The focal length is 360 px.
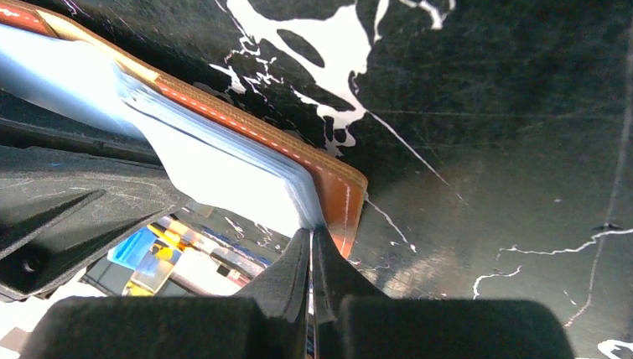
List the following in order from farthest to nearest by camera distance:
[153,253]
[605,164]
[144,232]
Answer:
[153,253] → [144,232] → [605,164]

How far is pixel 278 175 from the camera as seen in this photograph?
10.2 centimetres

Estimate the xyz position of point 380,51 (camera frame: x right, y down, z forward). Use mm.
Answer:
(10, -20, 57)

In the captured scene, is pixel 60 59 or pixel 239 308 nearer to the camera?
pixel 239 308

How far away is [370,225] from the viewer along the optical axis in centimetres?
12.8

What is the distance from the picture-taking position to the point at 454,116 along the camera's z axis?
0.061 metres

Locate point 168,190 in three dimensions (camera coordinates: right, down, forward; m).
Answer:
(-0.059, 0.005, 0.143)

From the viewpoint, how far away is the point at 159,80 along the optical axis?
0.321ft

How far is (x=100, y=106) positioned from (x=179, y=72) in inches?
1.76

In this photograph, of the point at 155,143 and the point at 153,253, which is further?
the point at 153,253

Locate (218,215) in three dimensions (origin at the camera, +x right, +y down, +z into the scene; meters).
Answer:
(-0.077, 0.029, 0.285)

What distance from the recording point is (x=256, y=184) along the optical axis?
0.113 m

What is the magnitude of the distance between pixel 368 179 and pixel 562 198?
1.77 inches

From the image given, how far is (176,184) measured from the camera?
13.8 cm

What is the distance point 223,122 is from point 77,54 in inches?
1.98

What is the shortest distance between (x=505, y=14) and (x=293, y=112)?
0.053m

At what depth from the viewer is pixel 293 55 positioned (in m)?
0.069

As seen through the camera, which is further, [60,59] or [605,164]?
[60,59]

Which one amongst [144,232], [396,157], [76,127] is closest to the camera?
[396,157]

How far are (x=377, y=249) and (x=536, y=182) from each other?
0.294 ft

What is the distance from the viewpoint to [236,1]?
0.063 m

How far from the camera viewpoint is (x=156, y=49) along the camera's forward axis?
0.307 ft

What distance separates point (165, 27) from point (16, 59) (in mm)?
72
